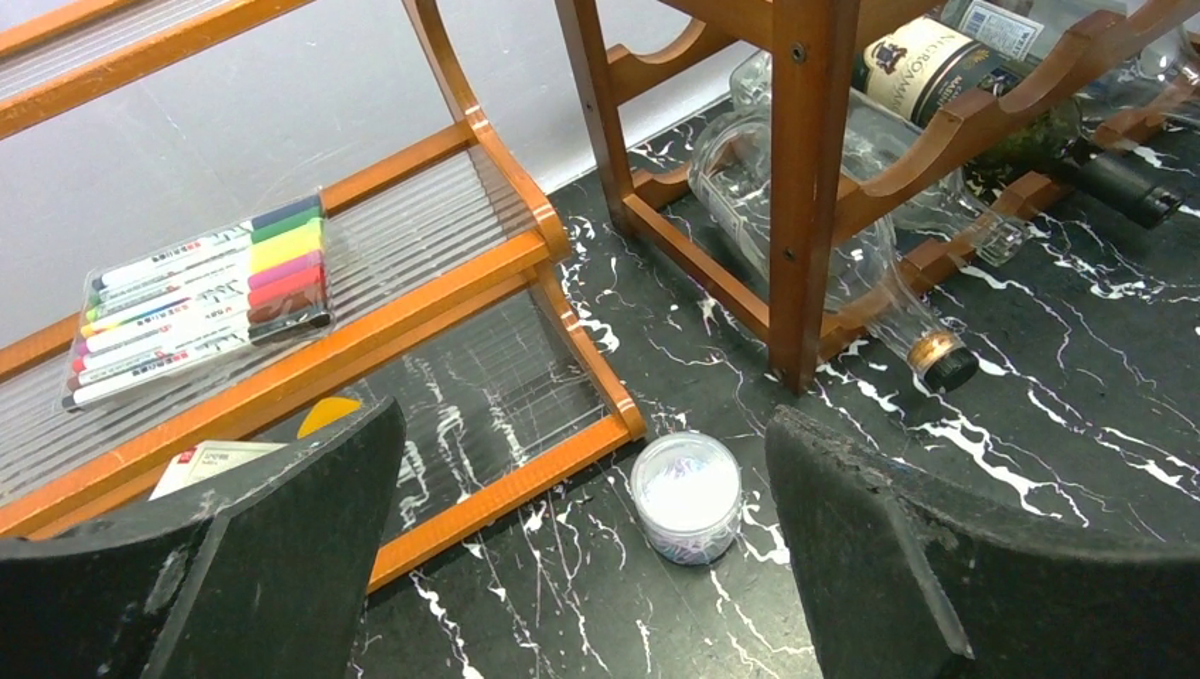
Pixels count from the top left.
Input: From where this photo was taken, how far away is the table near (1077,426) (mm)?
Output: ~352 millimetres.
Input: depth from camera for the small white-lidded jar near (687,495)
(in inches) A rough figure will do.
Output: ~13 inches.
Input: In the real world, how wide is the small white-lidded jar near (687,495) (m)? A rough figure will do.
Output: ~0.06 metres.
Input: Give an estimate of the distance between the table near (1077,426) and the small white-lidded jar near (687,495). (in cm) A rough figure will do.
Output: ~24 centimetres.
